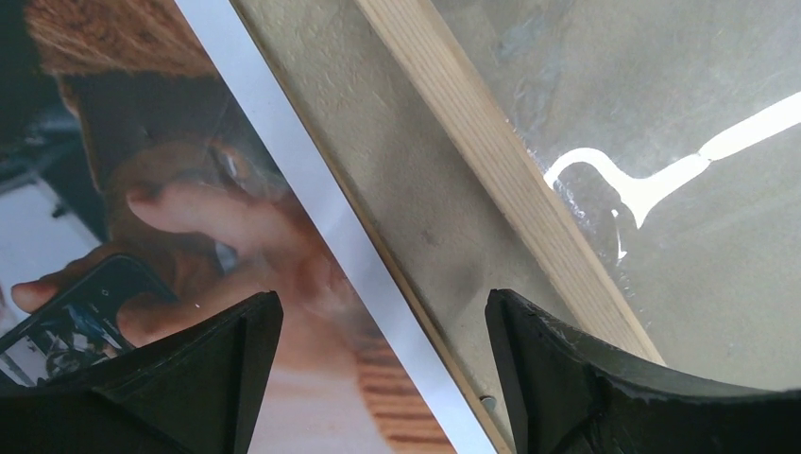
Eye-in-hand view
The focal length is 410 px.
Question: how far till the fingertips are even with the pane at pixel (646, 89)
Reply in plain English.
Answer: Roughly 49 millimeters ahead of the tips.

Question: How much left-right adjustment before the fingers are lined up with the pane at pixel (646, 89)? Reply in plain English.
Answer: For the pane at pixel (646, 89): 92 millimeters to the right.

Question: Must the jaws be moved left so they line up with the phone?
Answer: yes

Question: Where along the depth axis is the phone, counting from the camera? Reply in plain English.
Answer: It's roughly 179 millimeters from the lens.

